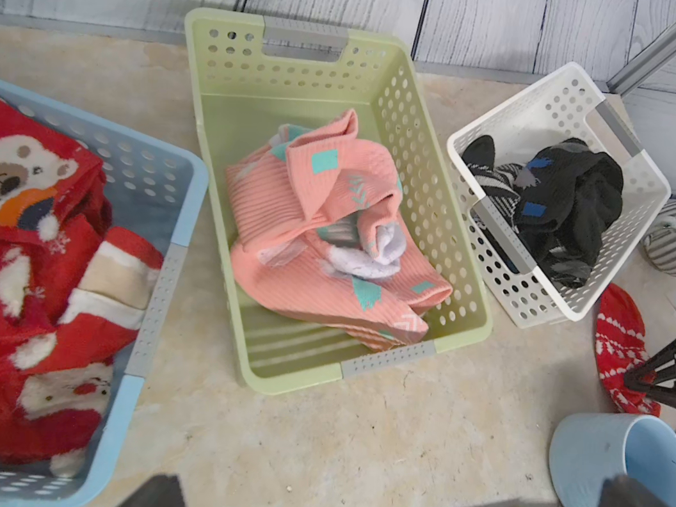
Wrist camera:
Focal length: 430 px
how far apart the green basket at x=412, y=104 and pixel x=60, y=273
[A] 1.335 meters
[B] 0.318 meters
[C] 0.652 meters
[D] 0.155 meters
B
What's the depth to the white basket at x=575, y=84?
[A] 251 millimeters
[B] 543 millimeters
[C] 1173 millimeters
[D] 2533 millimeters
B
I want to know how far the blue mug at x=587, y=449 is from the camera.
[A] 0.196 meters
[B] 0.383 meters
B
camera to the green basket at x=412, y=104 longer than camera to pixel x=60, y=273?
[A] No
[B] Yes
B
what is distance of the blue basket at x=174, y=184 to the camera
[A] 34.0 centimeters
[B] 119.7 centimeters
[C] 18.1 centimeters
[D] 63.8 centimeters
A
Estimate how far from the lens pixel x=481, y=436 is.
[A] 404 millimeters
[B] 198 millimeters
A
